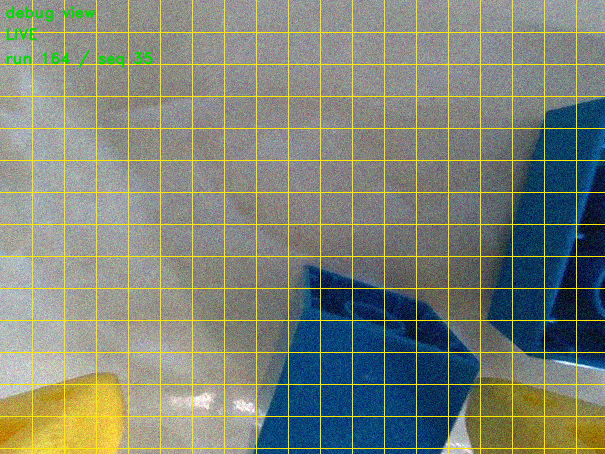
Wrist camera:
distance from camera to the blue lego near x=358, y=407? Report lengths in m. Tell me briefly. Estimated at 0.071 m.
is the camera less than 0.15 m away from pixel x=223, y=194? Yes.
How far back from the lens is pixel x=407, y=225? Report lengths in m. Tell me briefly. Estimated at 0.099 m.
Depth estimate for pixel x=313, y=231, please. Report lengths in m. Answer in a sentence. Its depth is about 0.099 m.
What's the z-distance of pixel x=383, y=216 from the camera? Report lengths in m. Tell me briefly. Maybe 0.099 m.
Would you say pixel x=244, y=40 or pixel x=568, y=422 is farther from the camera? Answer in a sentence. The more distant is pixel x=244, y=40.
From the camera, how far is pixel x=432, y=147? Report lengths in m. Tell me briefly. 0.097 m, roughly.
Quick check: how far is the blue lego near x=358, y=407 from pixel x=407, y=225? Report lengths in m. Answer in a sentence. It's about 0.044 m.
